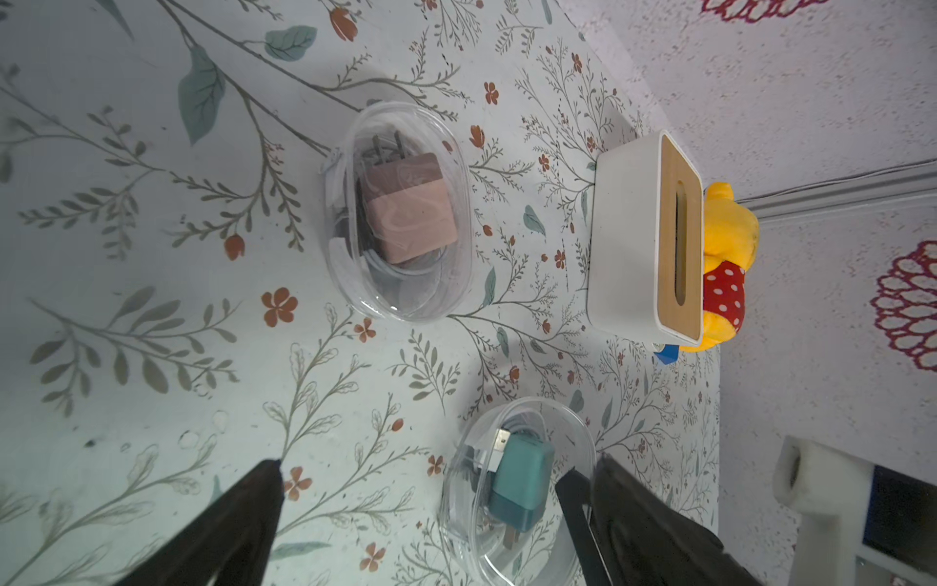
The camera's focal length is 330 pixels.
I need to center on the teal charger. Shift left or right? right
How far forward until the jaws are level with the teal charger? about 2.7 inches
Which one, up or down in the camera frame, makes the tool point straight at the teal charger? down
